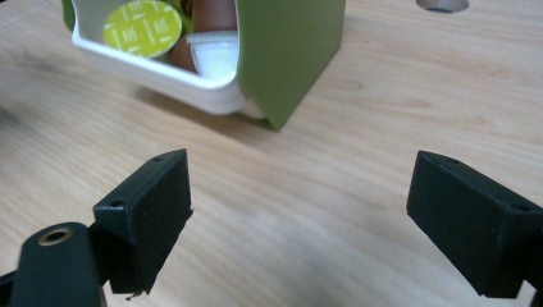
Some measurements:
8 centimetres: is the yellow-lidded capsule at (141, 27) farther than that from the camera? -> Yes
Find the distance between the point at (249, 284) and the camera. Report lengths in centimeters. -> 13.4 centimetres
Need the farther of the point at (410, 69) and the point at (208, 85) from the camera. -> The point at (410, 69)
